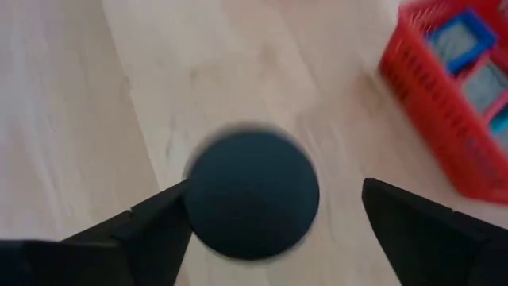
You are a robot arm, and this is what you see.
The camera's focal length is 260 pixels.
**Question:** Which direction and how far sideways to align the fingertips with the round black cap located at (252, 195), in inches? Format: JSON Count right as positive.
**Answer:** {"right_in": -0.5}

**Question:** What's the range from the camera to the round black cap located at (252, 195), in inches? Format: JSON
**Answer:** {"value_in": 3.6}

